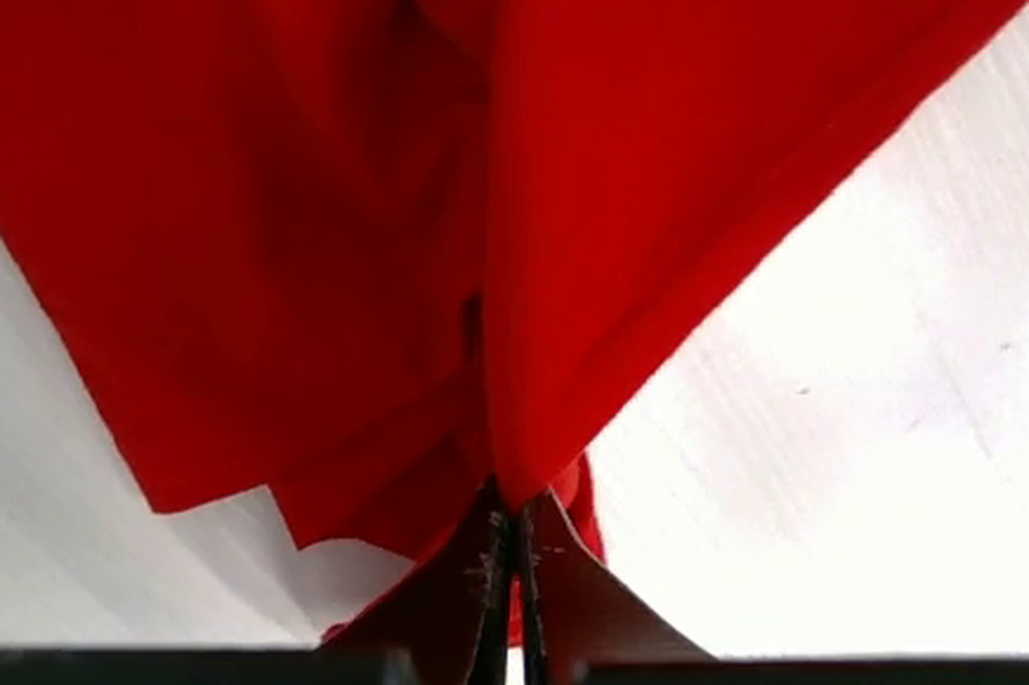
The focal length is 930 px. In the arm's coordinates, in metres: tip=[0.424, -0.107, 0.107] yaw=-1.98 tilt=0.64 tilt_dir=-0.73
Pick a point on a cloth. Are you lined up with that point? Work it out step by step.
Cloth: pixel (369, 128)
Where the gripper would land if it went straight down: (434, 360)
Gap right in the image ≈ -0.014 m
Gap up in the image ≈ 0.056 m
Image right, in the arm's axes = (cos(yaw), sin(yaw)) = (cos(-1.98), sin(-1.98)) = (-0.398, -0.917)
Image up, in the arm's axes = (-sin(yaw), cos(yaw)) = (0.917, -0.398)
Move = gap right × image right + gap up × image up = -0.014 × (-0.398, -0.917) + 0.056 × (0.917, -0.398) = (0.057, -0.009) m
New position = tip + move = (0.424, -0.107) + (0.057, -0.009) = (0.481, -0.116) m
Length of the move = √(0.057² + (-0.009)²) = 0.058 m
Lined up (within 0.02 m)? 0.058 ≥ 0.02, so no
